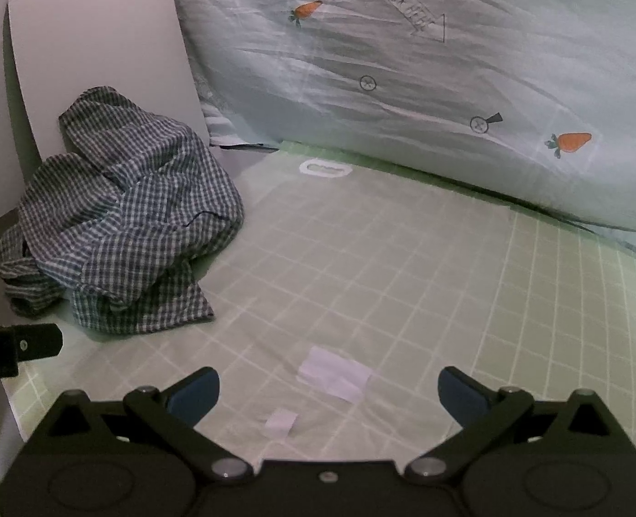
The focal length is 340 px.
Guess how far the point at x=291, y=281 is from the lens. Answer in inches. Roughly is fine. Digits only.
14
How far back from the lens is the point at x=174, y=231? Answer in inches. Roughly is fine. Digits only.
15
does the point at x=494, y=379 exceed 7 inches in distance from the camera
Yes.
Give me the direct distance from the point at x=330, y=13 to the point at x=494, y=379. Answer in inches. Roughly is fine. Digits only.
21
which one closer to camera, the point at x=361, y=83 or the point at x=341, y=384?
point at x=341, y=384
